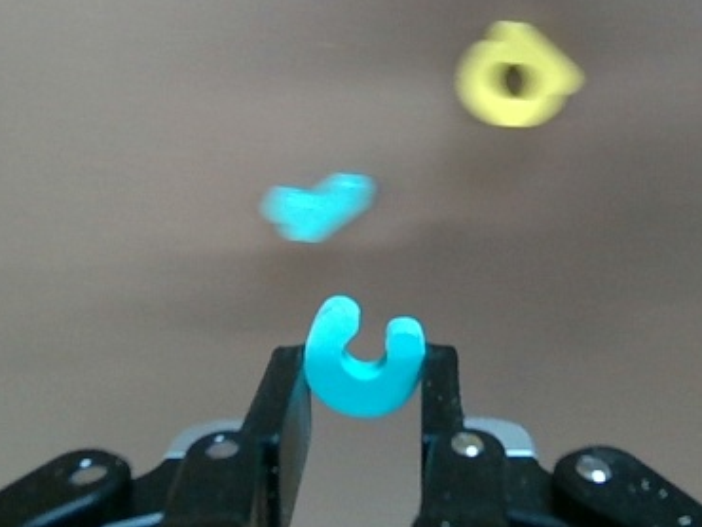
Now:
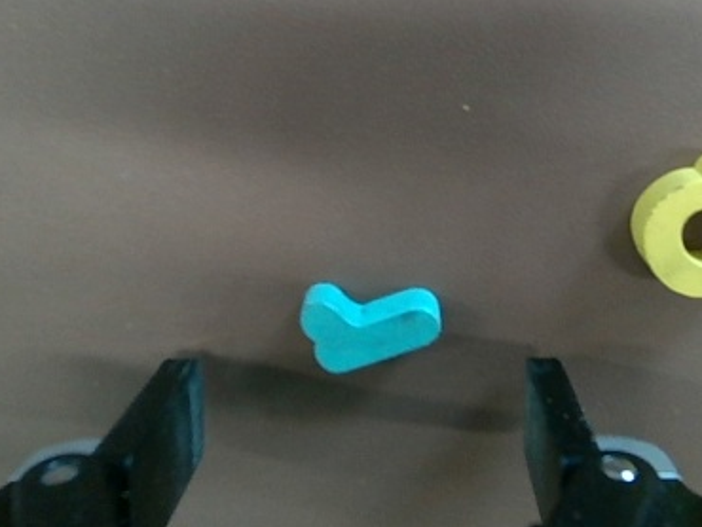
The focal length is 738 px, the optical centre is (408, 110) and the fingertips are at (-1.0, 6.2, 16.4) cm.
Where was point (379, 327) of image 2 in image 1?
[331, 203]
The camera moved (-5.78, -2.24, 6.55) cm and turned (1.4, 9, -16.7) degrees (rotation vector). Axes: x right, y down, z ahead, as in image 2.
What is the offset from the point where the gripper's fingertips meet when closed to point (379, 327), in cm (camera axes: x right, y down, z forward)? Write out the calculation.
Same point in image 1: (331, 203)
Lens distortion: small
Corrected for the turn = (331, 203) rotated by (-1.4, -9, 16.7) degrees = (185, 180)
Disparity in x = 185 - 379 = -194 px
Pixels from centre = 185 - 408 = -223 px
Depth = (focal length · move right - pixels from centre · move ahead) / disparity = (738 · (-5.78) - (-223) · 6.55) / (-194) = (-4265.64 - (-1460.65)) / (-194) = -2804.99 / (-194) = 14.5 cm
Right of the camera = (x - centre x) · depth / focal length = (379 - 408) · 14.5 / 738 = -0.6 cm
Down from the camera = (y - centre y) · depth / focal length = (327 - 110) · 14.5 / 738 = 4.3 cm
Offset = (right, down, depth) - fingertips = (-0.6, 4.3, 14.5) - (-1.0, 6.2, 16.4) = (0.4, -1.9, -1.9) cm
Is that point where the fingertips would close? no
